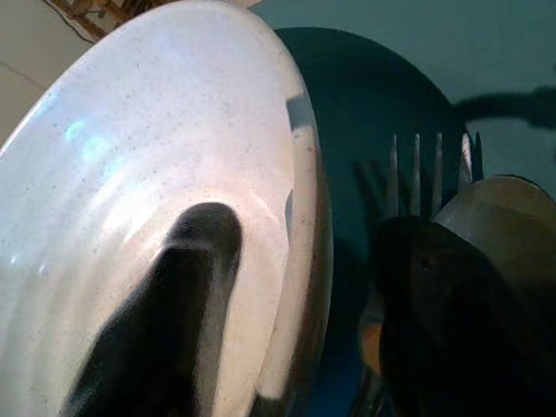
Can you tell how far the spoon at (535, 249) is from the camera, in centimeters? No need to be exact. The depth of the spoon at (535, 249) is 10 cm.
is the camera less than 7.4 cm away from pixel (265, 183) no
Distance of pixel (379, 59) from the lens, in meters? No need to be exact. The estimated depth of pixel (379, 59) from the camera is 0.15 m.
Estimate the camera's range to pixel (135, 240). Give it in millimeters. Relative to the camera, pixel (135, 240) sits at a depth of 174 mm.
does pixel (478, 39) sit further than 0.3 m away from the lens no
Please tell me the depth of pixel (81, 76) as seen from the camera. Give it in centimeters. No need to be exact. The distance between the lens and pixel (81, 76) is 16 cm.
